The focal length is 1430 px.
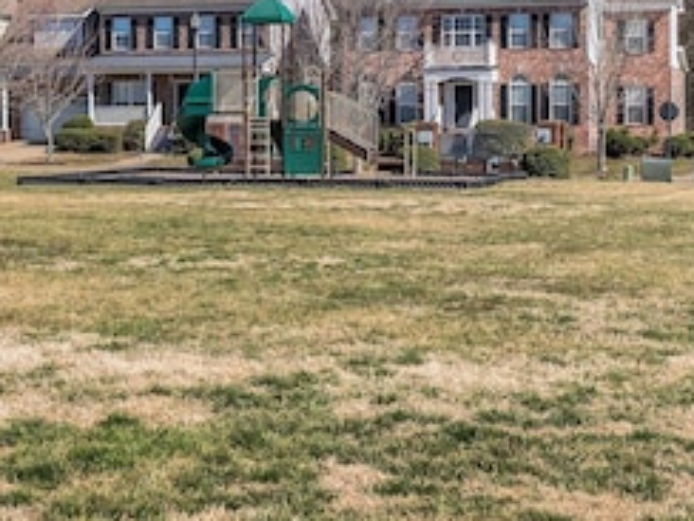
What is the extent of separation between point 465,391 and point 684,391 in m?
1.30

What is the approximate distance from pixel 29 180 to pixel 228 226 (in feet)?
45.3

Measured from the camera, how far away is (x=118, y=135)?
186 ft

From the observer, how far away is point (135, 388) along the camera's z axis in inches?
329

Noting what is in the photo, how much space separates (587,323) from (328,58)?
40636 mm

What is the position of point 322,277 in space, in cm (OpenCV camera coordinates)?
(-25, 16, 1437)

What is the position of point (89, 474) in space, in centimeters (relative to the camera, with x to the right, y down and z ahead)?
(-116, 96, 643)

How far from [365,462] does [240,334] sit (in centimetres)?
381

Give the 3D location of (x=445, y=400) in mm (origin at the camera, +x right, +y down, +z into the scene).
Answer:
(543, 780, 8319)

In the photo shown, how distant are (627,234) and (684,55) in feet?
162

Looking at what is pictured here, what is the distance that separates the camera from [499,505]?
6181 millimetres

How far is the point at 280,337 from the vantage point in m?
10.5

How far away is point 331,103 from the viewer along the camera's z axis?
36269 millimetres

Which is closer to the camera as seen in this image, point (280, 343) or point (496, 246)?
point (280, 343)

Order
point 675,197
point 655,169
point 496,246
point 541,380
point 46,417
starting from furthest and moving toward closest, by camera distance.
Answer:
point 655,169 → point 675,197 → point 496,246 → point 541,380 → point 46,417

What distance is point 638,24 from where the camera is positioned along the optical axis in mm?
59893

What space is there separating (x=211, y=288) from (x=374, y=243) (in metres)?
5.44

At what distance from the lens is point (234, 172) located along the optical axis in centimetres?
3586

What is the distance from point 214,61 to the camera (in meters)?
60.5

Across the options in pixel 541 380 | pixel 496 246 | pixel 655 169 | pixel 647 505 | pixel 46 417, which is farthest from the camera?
pixel 655 169

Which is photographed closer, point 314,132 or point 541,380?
point 541,380

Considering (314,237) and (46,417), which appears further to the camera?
(314,237)

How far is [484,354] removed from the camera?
32.7 ft
